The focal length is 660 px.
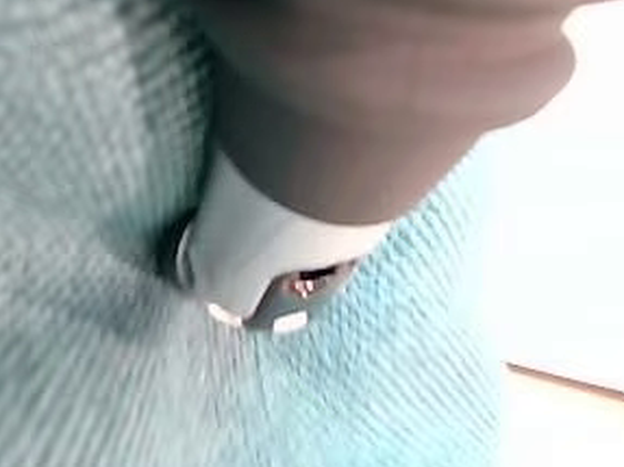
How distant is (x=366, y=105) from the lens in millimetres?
65

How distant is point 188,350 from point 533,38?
0.055 meters

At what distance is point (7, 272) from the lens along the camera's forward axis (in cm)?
6.3

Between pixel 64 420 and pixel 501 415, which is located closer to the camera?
pixel 64 420

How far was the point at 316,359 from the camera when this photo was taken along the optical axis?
0.101 meters

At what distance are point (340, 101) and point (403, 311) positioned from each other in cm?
5.2

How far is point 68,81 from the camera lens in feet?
0.201

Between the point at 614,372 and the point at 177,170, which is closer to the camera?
the point at 177,170

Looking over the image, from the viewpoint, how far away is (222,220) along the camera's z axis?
8.5 centimetres

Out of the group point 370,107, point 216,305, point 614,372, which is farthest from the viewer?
point 614,372

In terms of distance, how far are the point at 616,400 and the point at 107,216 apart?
86.4cm

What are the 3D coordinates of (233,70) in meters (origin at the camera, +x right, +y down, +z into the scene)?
(-0.008, -0.017, 0.068)

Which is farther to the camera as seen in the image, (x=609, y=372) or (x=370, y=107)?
(x=609, y=372)

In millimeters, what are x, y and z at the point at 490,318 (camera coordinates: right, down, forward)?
(31, 15, 131)

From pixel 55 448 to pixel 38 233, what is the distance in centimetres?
2.2

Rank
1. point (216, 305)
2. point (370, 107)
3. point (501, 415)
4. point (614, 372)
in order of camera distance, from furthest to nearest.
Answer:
point (614, 372), point (501, 415), point (216, 305), point (370, 107)

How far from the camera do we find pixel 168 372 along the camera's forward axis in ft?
0.273

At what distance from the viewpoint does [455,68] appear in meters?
0.065

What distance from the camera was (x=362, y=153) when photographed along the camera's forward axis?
0.229ft

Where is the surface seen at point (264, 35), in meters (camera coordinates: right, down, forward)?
(-0.004, -0.019, 0.062)

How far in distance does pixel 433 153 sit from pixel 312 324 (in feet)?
0.127

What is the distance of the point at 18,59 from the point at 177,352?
0.044 meters

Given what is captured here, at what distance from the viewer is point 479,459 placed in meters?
0.123
